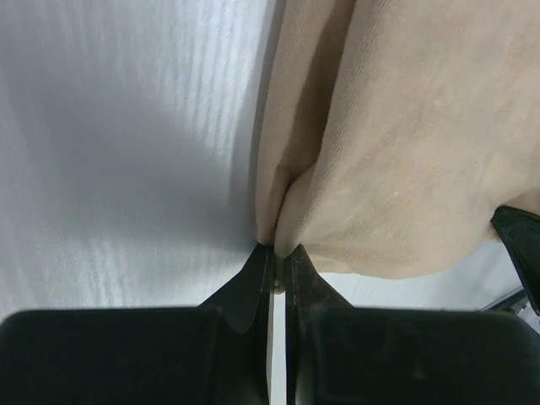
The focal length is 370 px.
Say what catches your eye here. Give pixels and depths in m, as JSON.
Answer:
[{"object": "pinched cloth", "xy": [398, 143], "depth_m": 0.135}]

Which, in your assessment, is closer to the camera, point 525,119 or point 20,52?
point 20,52

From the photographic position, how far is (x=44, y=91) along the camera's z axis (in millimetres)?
80

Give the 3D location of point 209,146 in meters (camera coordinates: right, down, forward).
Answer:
(-0.018, -0.017, 0.108)

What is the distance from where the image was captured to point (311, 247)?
14.8 cm

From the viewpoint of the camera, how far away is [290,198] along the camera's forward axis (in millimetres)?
130

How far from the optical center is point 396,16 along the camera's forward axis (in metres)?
0.10

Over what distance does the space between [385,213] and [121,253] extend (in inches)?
4.14

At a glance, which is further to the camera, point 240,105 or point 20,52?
point 240,105

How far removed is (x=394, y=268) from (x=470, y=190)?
0.06m

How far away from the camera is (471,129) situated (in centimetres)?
15.6

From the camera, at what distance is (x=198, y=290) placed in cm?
14.4

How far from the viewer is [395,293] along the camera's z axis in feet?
0.84

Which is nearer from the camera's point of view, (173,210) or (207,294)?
(173,210)

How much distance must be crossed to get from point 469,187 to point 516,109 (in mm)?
45

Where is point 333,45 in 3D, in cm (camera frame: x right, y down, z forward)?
(1.9, -4.7, 10.7)

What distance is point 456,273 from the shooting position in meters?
0.31
